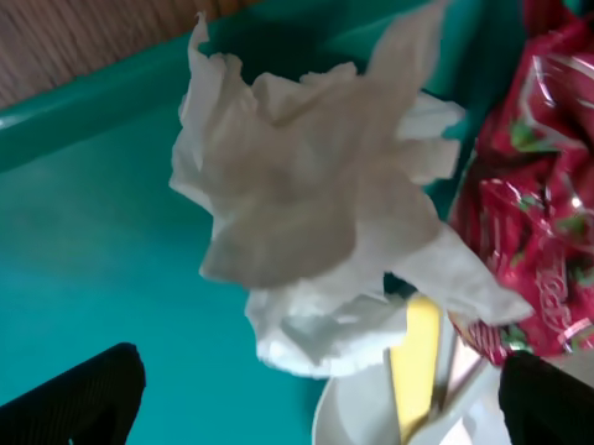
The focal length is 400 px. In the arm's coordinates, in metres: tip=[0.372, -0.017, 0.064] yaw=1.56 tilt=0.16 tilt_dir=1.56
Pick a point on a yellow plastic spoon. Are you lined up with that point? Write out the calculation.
Yellow plastic spoon: at (421, 359)
Going straight down, the gripper lands at: (303, 286)
Offset right in the image ≈ 0.053 m
Offset up in the image ≈ -0.056 m
Image right, in the arm's axes = (cos(yaw), sin(yaw)) = (cos(1.56), sin(1.56)) = (0.011, 1.000)
Image up, in the arm's axes = (-sin(yaw), cos(yaw)) = (-1.000, 0.011)
Move = offset right · image right + offset up · image up = 0.053 · (0.011, 1.000) + (-0.056) · (-1.000, 0.011) = (0.057, 0.052) m
Target = tip + move = (0.372, -0.017) + (0.057, 0.052) = (0.429, 0.035) m
Distance to move = √(0.057² + 0.052²) = 0.077 m
Lined up (within 0.02 m)? 0.077 ≥ 0.02, so no
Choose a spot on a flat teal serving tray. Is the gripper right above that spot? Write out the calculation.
Flat teal serving tray: at (50, 272)
Going straight down, the gripper lands at: (303, 286)
Offset right in the image ≈ -0.092 m
Offset up in the image ≈ -0.011 m, after correcting for the viewing angle (in raw pixels, the point is above the landing spot)
Image right, in the arm's axes = (cos(yaw), sin(yaw)) = (cos(1.56), sin(1.56)) = (0.011, 1.000)
Image up, in the arm's axes = (-sin(yaw), cos(yaw)) = (-1.000, 0.011)
Move = offset right · image right + offset up · image up = -0.092 · (0.011, 1.000) + (-0.011) · (-1.000, 0.011) = (0.010, -0.092) m
Target = tip + move = (0.372, -0.017) + (0.010, -0.092) = (0.382, -0.109) m
Distance to move = √(0.010² + (-0.092)²) = 0.093 m
Lined up (within 0.02 m)? 0.093 ≥ 0.02, so no
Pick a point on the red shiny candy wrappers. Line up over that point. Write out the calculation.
Red shiny candy wrappers: at (569, 211)
Going straight down, the gripper lands at: (303, 286)
Offset right in the image ≈ 0.082 m
Offset up in the image ≈ 0.022 m
Image right, in the arm's axes = (cos(yaw), sin(yaw)) = (cos(1.56), sin(1.56)) = (0.011, 1.000)
Image up, in the arm's axes = (-sin(yaw), cos(yaw)) = (-1.000, 0.011)
Move = offset right · image right + offset up · image up = 0.082 · (0.011, 1.000) + 0.022 · (-1.000, 0.011) = (-0.021, 0.082) m
Target = tip + move = (0.372, -0.017) + (-0.021, 0.082) = (0.351, 0.065) m
Distance to move = √((-0.021)² + 0.082²) = 0.085 m
Lined up before the move (within 0.02 m)? 0.085 ≥ 0.02, so no
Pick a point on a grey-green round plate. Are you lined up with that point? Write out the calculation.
Grey-green round plate: at (354, 419)
Going straight down, the gripper lands at: (303, 286)
Offset right in the image ≈ 0.027 m
Offset up in the image ≈ -0.100 m
Image right, in the arm's axes = (cos(yaw), sin(yaw)) = (cos(1.56), sin(1.56)) = (0.011, 1.000)
Image up, in the arm's axes = (-sin(yaw), cos(yaw)) = (-1.000, 0.011)
Move = offset right · image right + offset up · image up = 0.027 · (0.011, 1.000) + (-0.100) · (-1.000, 0.011) = (0.100, 0.026) m
Target = tip + move = (0.372, -0.017) + (0.100, 0.026) = (0.472, 0.009) m
Distance to move = √(0.100² + 0.026²) = 0.103 m
Lined up (within 0.02 m)? 0.103 ≥ 0.02, so no
